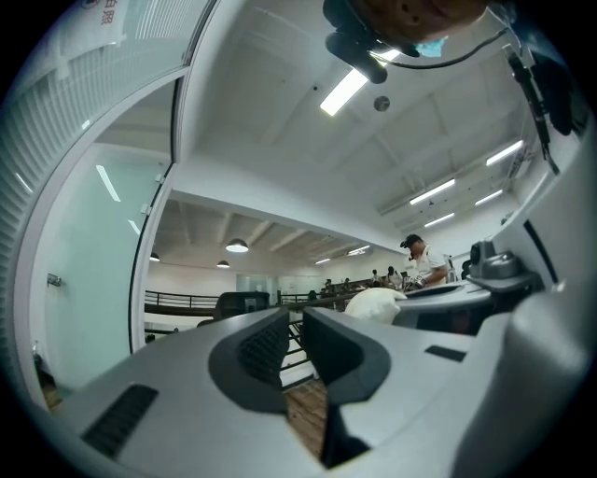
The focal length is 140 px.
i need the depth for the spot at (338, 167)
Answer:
~3.00 m.
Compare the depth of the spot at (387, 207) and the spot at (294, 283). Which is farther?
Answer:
The spot at (294, 283).
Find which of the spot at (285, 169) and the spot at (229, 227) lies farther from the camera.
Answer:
The spot at (229, 227).
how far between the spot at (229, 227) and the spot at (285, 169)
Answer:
~3.47 m.
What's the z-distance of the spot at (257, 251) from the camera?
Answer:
~6.51 m.
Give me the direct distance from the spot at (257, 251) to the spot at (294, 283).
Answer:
~2.26 m.
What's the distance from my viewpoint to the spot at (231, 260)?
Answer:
~5.77 m.
